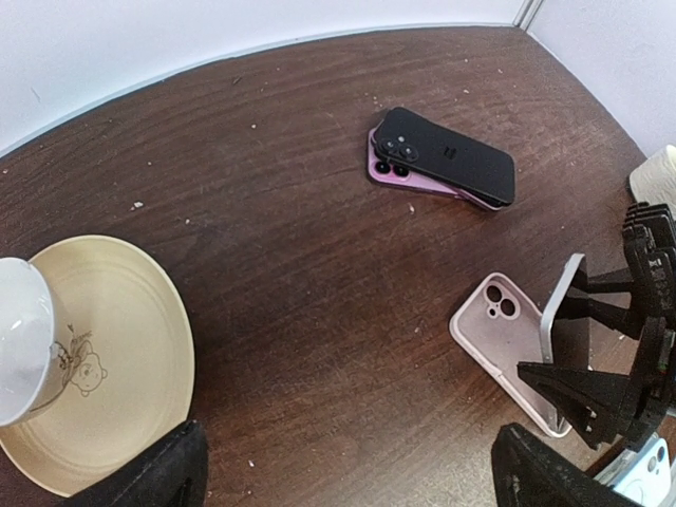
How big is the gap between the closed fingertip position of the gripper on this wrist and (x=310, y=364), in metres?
0.162

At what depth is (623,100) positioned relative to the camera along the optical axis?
501 millimetres

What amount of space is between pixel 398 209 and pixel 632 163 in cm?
45.6

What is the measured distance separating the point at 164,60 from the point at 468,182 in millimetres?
388

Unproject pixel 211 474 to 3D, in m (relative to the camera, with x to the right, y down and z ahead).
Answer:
(-0.095, 0.147, 0.207)

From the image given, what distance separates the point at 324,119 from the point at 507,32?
48.7 cm

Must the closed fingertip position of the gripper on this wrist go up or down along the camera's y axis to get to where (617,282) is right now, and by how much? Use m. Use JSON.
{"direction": "up", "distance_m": 0.041}

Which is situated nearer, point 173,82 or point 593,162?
point 173,82

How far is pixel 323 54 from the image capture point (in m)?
0.403

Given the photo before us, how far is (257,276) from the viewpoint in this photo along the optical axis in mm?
273

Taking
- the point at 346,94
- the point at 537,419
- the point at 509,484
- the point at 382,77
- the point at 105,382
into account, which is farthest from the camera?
the point at 382,77

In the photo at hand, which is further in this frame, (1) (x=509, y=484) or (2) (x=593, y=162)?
(2) (x=593, y=162)

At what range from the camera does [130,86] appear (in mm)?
352

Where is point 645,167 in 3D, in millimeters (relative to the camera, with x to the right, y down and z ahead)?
(434, -141, 377)

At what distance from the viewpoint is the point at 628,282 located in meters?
0.189

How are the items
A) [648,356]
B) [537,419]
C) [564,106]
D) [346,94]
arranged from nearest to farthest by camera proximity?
[648,356], [537,419], [346,94], [564,106]

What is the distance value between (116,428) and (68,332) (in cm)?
7.8

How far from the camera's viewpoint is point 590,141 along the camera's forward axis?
43.4 centimetres

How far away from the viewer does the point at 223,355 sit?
24.4 centimetres

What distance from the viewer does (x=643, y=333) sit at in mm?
153

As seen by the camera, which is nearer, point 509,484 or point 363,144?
point 509,484

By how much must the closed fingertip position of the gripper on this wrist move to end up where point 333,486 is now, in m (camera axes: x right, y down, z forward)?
(-0.011, 0.103, 0.125)

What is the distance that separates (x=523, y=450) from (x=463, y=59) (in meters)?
0.535

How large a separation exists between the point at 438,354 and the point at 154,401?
21.8 cm

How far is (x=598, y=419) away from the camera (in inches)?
5.91

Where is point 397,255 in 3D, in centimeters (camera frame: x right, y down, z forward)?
(4.3, -0.8, 29.9)

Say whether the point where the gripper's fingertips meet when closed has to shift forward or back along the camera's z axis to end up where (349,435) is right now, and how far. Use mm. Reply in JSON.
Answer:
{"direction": "forward", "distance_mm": 141}
